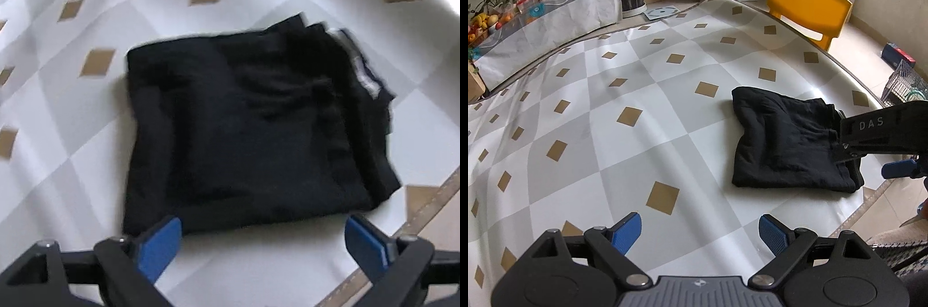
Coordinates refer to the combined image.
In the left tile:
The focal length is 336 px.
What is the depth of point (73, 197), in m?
0.317
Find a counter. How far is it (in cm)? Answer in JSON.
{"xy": [31, 22], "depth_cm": 50.2}
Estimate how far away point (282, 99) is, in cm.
32.0
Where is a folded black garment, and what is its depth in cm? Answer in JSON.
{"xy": [250, 129], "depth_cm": 31.3}
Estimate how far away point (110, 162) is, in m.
0.327
